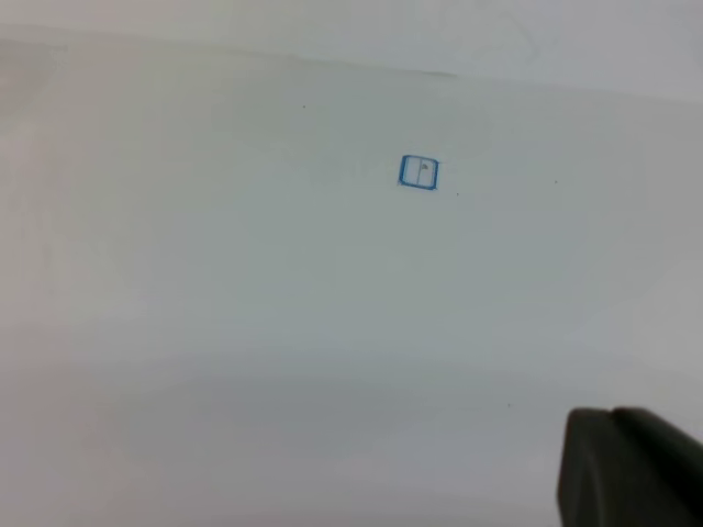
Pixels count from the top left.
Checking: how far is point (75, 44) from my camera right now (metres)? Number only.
0.51

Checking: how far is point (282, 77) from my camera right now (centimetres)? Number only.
52

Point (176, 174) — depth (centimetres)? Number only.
41

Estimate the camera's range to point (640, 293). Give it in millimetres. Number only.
401

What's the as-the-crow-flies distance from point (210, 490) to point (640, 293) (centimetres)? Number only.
28

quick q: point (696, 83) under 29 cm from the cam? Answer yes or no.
No.

